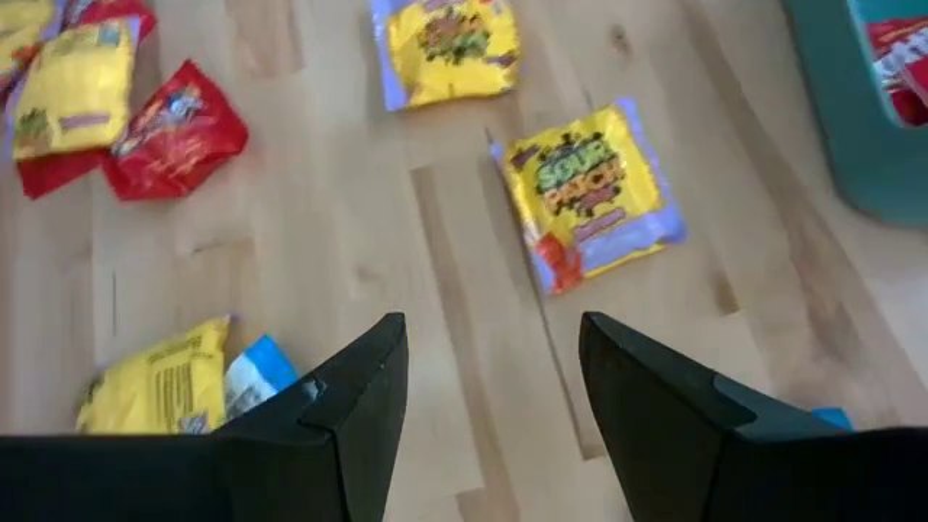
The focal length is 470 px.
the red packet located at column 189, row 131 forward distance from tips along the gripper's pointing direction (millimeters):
160
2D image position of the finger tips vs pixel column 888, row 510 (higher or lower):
higher
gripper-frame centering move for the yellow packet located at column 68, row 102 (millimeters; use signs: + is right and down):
[-217, -46]
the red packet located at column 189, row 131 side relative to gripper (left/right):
left
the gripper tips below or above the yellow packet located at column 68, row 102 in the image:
below
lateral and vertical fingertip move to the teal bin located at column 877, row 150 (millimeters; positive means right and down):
[154, -31]
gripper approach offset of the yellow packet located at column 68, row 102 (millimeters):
161
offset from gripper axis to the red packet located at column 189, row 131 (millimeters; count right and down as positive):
[-156, -32]
